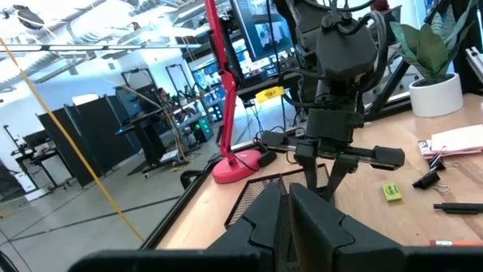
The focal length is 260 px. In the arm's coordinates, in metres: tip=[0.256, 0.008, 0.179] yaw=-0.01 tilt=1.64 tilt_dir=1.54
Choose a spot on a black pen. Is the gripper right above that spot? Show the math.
Black pen: pixel (452, 207)
Spot straight below the gripper: below the image
Error right in the image ~ 0.177 m
Error up in the image ~ 0.180 m
Image right, in the arm's axes = (cos(yaw), sin(yaw)) = (cos(-0.01), sin(-0.01)) = (1.000, -0.010)
Image up, in the arm's axes = (-sin(yaw), cos(yaw)) = (0.010, 1.000)
Move = error right * image right + error up * image up = 0.177 * (1.000, -0.010) + 0.180 * (0.010, 1.000) = (0.179, 0.178) m
Goal = tip + move = (0.256, 0.008) + (0.179, 0.178) = (0.435, 0.186) m
Distance to move = sqrt(0.179**2 + 0.178**2) = 0.252 m
Lined up (within 0.02 m)? 0.252 >= 0.02, so no
